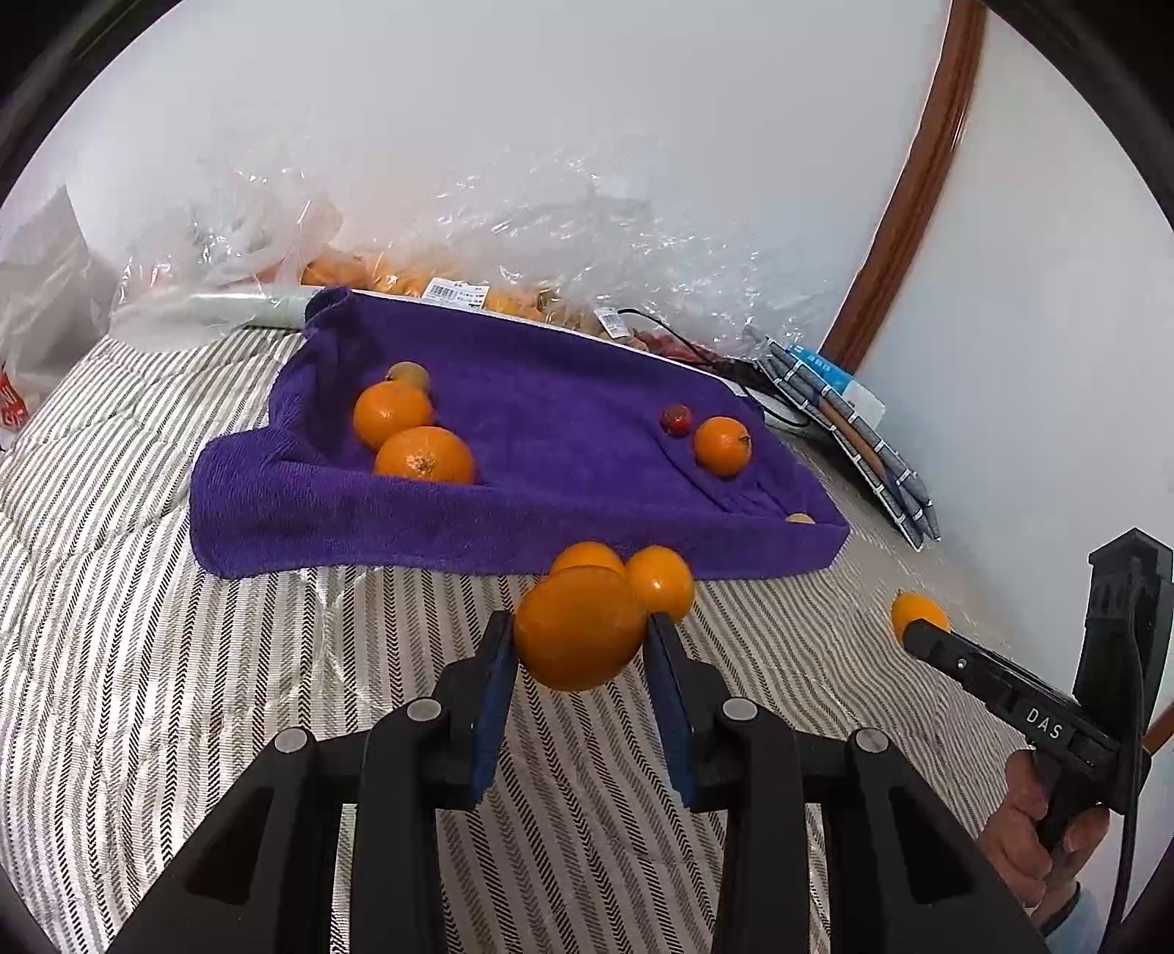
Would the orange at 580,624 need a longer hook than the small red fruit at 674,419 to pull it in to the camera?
no
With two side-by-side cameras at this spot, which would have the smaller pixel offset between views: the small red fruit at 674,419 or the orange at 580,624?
the small red fruit
